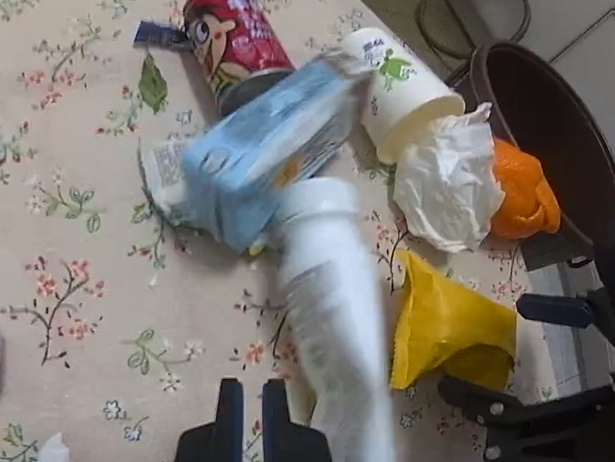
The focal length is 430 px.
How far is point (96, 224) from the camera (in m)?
0.22
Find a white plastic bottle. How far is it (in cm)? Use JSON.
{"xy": [331, 284], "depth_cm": 19.5}
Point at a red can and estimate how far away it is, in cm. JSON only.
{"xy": [241, 55], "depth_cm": 21.8}
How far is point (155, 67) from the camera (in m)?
0.25
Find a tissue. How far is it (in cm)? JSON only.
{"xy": [447, 196], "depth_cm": 23.6}
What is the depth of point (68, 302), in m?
0.20
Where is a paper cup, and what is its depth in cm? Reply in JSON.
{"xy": [409, 97], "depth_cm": 23.0}
